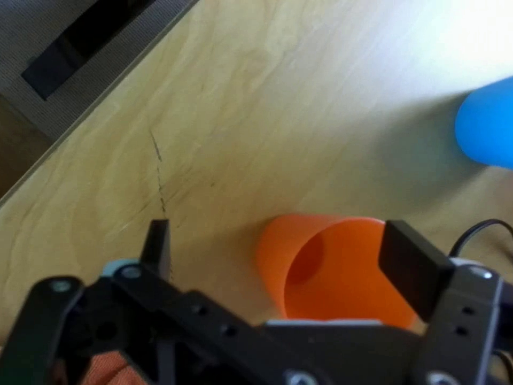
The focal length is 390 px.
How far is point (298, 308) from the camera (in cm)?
26.2
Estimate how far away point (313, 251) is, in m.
0.280
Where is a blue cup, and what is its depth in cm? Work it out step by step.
Pixel: (497, 121)
Endpoints: (496, 82), (496, 165)
Span in the image = 165 − 82 = 83 px
True span ≈ 5.5 cm
Depth = focal length × true span / span in the image = 390 × 5.5 / 83 = 25.8 cm
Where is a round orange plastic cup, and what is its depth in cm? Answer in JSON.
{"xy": [326, 281], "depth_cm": 27.3}
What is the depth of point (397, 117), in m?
0.280
